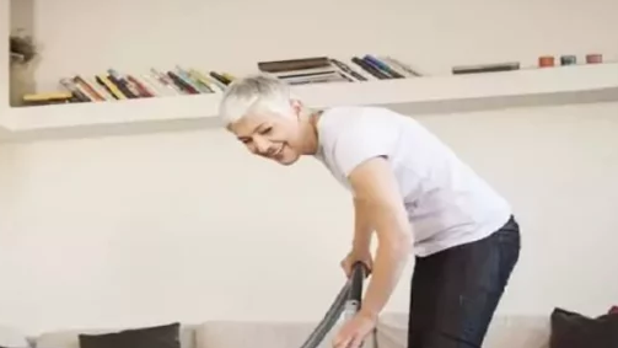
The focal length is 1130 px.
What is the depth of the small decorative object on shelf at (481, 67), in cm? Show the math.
Edge pixels: (451, 71), (520, 65)
Real span ≈ 29.6 cm
Span in pixels = sqrt((520 - 451)^2 + (71 - 65)^2) = 69 px
Depth = focal length * real span / span in pixels = 1130 * 29.6 / 69 = 484.8 cm
